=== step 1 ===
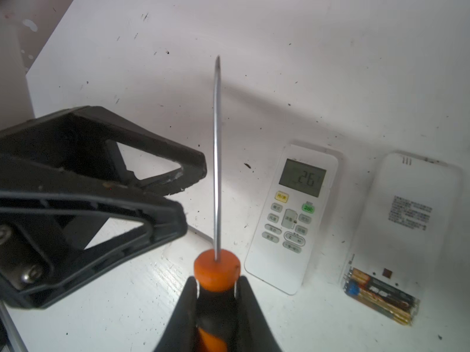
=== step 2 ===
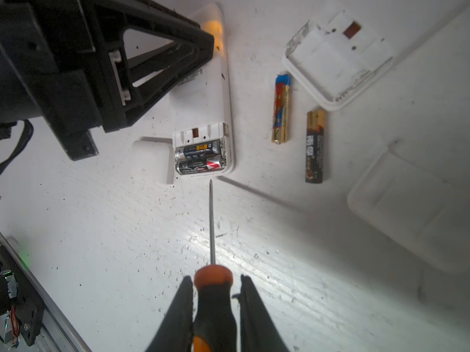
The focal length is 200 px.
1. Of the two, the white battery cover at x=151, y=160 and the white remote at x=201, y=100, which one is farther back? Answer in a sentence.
Depth comparison of the white battery cover at x=151, y=160 and the white remote at x=201, y=100: the farther is the white battery cover.
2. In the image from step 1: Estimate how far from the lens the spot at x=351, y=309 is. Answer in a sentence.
From the lens, the spot at x=351, y=309 is about 7.4 in away.
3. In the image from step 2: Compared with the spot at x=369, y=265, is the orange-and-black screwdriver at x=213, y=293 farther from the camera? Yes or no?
No.
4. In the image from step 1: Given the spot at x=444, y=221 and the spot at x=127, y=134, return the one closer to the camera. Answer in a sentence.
The spot at x=444, y=221 and the spot at x=127, y=134 differ in depth, and the closer of them is the spot at x=127, y=134.
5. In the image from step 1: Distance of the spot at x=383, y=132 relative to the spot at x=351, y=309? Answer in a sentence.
The estimated distance from the spot at x=383, y=132 to the spot at x=351, y=309 is 6.3 in.
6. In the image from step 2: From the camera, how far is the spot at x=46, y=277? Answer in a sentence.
The spot at x=46, y=277 lies at roughly 11.2 in from the camera.
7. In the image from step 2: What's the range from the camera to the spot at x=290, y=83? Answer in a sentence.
The spot at x=290, y=83 appears at a camera distance of 5.4 in.
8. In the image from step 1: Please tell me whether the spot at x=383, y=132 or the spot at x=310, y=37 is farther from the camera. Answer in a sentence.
Out of the spot at x=383, y=132 and the spot at x=310, y=37, the one further from the camera is the spot at x=310, y=37.
